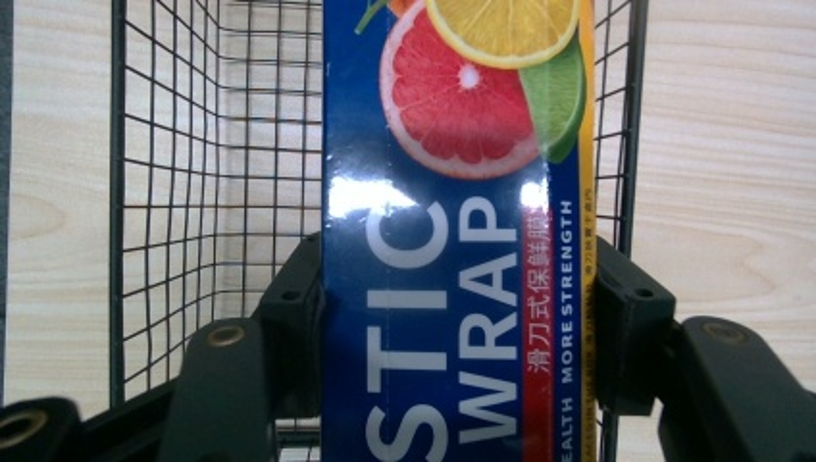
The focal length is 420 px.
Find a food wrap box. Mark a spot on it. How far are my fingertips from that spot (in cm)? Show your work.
Where the fingertips would meet: pixel (443, 258), depth: about 11.4 cm
Food wrap box: pixel (460, 197), depth: about 7.5 cm
Ahead = object depth - fingertip depth = 7.5 - 11.4 = -3.9 cm
Right of the fingertips: about 0.0 cm
Down from the fingertips: about -1.4 cm
Straight-line distance = sqrt(ahead^2 + right^2 + down^2) = sqrt((-3.9)^2 + 0.0^2 + (-1.4)^2) = 4.1 cm
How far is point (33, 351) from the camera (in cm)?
19.0
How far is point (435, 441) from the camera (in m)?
0.07
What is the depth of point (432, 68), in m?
0.07
